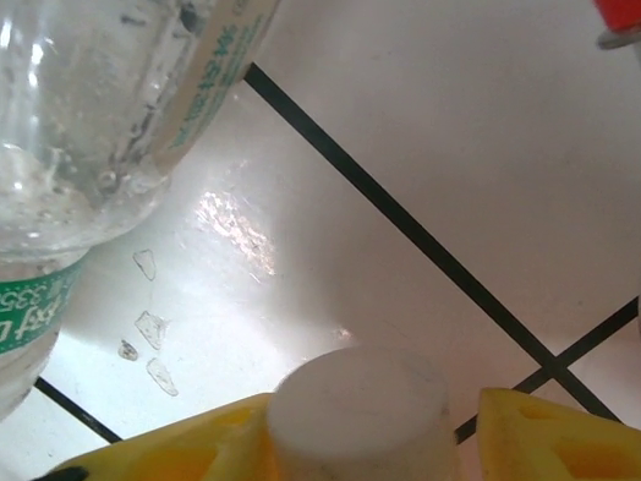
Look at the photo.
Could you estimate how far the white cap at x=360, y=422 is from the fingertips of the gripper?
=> 0.005m.
